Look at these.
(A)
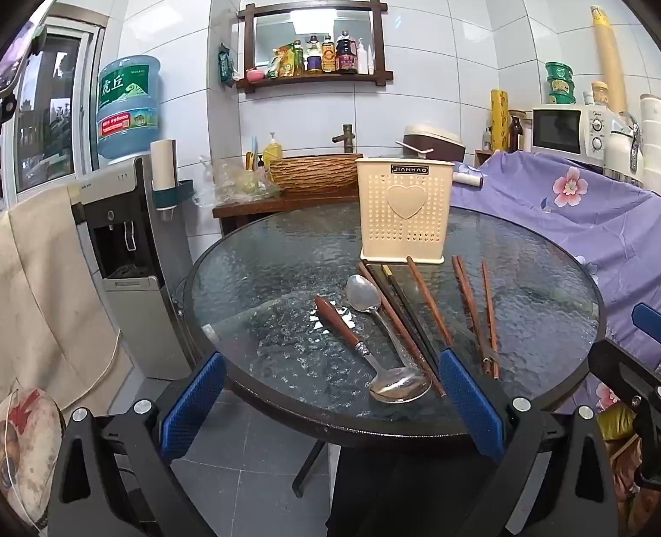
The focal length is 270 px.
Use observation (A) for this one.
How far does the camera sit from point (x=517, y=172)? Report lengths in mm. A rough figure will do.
875 millimetres
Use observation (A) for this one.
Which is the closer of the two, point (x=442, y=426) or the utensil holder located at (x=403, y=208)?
point (x=442, y=426)
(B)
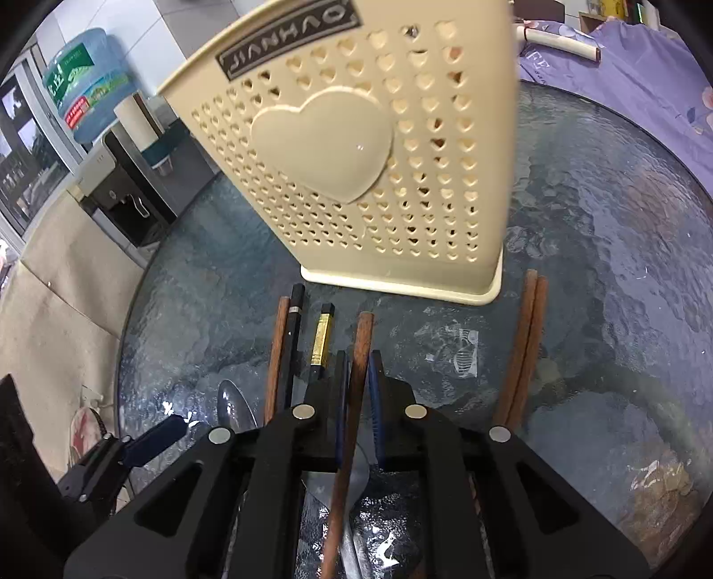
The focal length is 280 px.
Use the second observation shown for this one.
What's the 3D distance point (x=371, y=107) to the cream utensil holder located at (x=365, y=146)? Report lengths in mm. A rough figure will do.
16 millimetres
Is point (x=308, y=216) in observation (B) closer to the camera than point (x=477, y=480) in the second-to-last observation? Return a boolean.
true
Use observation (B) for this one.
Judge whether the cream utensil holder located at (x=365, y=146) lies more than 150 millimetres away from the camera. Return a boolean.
false
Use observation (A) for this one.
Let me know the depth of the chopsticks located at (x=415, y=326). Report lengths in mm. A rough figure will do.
259 millimetres
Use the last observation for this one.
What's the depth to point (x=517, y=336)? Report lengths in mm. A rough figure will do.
124 millimetres
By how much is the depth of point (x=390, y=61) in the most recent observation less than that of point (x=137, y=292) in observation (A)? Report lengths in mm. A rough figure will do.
730 millimetres
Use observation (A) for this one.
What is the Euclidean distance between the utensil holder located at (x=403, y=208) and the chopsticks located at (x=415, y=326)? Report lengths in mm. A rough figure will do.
178 millimetres
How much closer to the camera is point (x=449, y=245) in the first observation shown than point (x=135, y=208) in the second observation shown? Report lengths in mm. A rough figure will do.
209 millimetres
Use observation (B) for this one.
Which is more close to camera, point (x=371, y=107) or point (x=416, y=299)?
point (x=371, y=107)
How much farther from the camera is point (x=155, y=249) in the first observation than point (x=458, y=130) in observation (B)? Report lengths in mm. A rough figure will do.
700 millimetres
